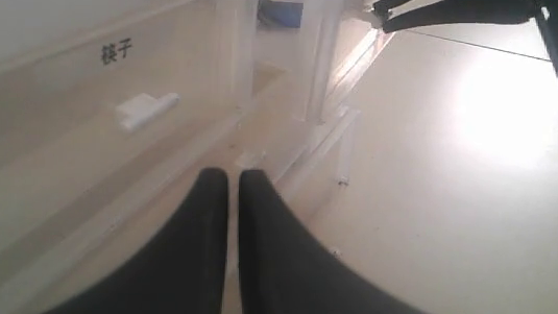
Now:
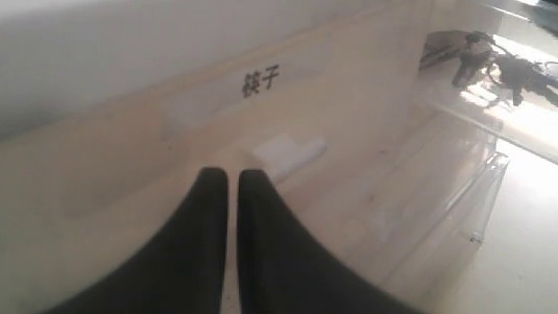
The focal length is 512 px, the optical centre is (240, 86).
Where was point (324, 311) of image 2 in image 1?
on the gripper
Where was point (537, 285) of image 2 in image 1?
[431, 237]
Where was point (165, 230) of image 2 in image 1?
on the gripper
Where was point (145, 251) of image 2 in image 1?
on the gripper
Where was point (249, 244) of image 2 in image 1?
on the gripper
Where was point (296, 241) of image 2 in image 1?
on the gripper
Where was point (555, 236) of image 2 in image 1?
[452, 195]
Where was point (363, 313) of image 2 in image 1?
on the gripper
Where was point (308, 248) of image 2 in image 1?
on the gripper
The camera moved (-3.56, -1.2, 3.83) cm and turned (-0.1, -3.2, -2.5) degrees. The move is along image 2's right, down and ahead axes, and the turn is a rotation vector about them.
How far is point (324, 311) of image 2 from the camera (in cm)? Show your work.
Same point in image 1: it moves with the camera, so can't triangulate
Depth ≈ 5.8 cm
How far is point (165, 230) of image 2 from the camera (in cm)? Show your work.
Same point in image 1: it moves with the camera, so can't triangulate
Depth ≈ 8.5 cm
